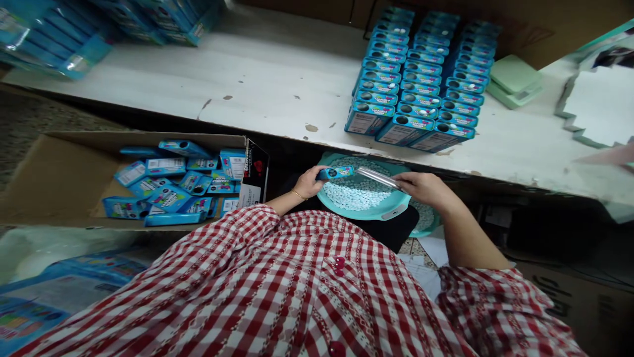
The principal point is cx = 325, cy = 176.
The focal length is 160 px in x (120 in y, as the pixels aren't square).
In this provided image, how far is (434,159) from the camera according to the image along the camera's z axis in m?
0.393

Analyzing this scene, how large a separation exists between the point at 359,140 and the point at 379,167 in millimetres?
239

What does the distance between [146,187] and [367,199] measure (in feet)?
2.399

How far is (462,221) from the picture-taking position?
236 mm

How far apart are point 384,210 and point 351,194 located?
12.9 centimetres

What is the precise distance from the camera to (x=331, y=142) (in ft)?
1.261

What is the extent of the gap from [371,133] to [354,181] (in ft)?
0.855

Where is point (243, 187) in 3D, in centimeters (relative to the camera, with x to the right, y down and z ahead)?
(-19.6, 3.5, 37.3)

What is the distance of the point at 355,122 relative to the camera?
13.54 inches

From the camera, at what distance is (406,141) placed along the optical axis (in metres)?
0.363

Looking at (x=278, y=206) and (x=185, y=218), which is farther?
(x=185, y=218)

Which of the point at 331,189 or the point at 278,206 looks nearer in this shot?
the point at 278,206

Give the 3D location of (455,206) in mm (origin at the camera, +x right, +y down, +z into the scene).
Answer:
(207, 62, 245)

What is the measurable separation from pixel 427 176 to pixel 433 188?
0.031m

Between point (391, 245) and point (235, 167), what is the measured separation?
1.810 ft

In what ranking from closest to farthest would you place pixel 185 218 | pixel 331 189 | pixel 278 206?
1. pixel 278 206
2. pixel 185 218
3. pixel 331 189

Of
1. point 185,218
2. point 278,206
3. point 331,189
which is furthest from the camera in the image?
point 331,189

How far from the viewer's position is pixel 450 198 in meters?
0.251

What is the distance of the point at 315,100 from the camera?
410 mm

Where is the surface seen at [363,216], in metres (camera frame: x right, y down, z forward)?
(0.112, 0.158, 0.459)

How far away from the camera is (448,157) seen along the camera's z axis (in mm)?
396

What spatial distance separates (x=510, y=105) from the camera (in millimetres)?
428
